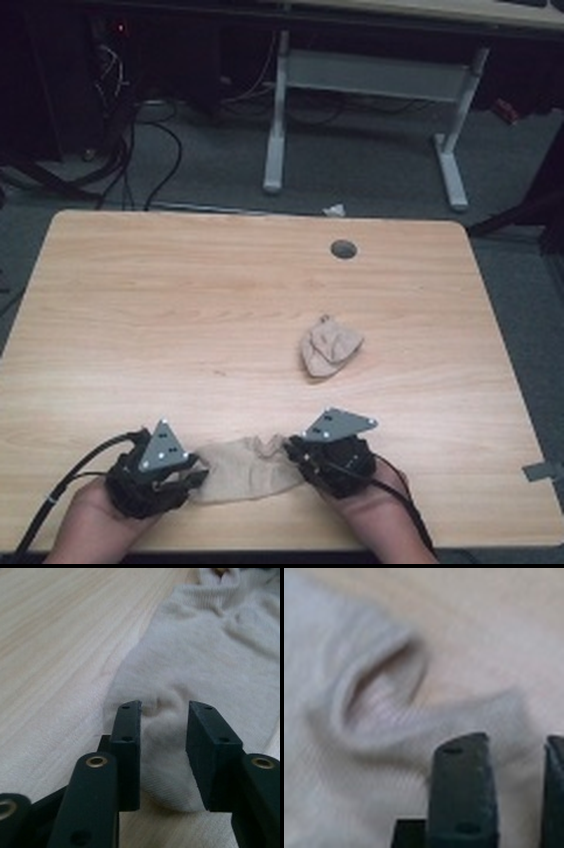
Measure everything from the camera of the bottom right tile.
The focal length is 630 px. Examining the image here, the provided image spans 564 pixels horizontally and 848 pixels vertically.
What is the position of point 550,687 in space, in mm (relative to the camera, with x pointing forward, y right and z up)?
(139, 28, 4)

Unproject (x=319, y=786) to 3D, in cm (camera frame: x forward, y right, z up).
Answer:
(12.4, -2.0, -1.5)

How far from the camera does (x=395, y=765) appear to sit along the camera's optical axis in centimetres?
11.7

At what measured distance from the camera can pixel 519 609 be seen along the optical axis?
15.2 centimetres

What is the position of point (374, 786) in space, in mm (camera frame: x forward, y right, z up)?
(113, -9, -14)

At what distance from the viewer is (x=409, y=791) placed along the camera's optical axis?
0.11 m

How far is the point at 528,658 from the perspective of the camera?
0.470 feet

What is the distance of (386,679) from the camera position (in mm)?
137

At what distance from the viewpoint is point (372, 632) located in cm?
14.3

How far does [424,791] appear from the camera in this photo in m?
0.11

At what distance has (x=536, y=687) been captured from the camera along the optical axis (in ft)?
0.46

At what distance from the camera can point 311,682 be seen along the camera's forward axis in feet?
0.45
